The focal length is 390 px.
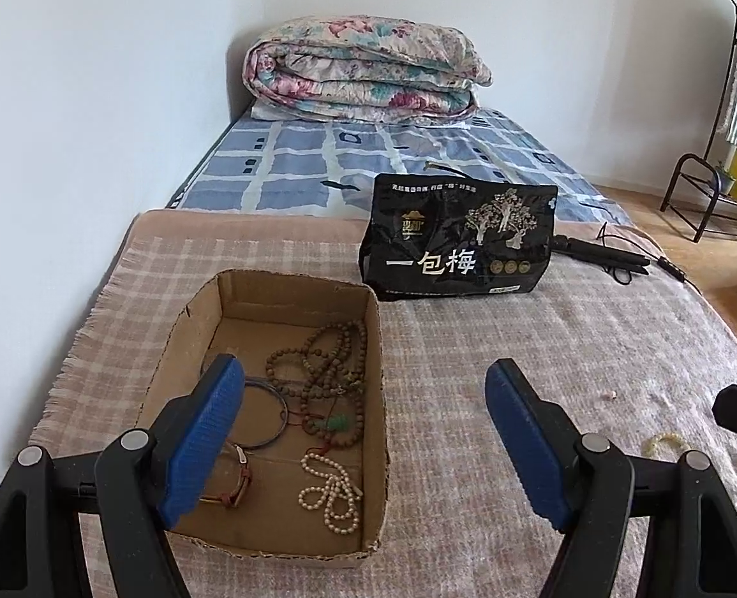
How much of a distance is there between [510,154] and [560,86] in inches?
33.69

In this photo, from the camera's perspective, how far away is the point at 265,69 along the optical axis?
3.049 feet

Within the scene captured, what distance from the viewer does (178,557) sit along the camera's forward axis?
0.719 ft

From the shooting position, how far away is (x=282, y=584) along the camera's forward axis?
0.220 m

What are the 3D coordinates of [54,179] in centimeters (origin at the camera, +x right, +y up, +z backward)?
(-33.5, 11.7, -30.5)

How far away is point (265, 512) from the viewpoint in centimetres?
25.9

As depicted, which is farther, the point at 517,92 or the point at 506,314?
the point at 517,92

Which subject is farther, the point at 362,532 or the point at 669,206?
the point at 669,206

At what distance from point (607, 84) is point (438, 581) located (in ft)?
6.813

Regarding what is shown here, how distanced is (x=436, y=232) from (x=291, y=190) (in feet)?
1.179

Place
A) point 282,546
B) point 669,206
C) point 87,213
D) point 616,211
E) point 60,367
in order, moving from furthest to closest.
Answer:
point 669,206 → point 616,211 → point 87,213 → point 60,367 → point 282,546

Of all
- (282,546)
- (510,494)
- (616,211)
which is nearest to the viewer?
(282,546)

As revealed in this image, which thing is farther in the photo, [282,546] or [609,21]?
[609,21]

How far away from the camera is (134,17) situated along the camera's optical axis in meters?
0.378

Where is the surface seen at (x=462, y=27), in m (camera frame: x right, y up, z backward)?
(0.397, 1.095, -1.293)

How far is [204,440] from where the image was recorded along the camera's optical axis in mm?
88

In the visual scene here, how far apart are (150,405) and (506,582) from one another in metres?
0.300

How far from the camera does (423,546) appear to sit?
25.4cm

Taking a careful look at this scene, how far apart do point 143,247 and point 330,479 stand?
406 millimetres

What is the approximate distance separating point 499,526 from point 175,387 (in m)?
0.287

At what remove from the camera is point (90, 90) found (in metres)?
0.333

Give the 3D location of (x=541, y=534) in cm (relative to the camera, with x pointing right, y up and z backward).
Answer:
(14.0, -19.6, -25.7)

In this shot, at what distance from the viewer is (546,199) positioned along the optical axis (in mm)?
437
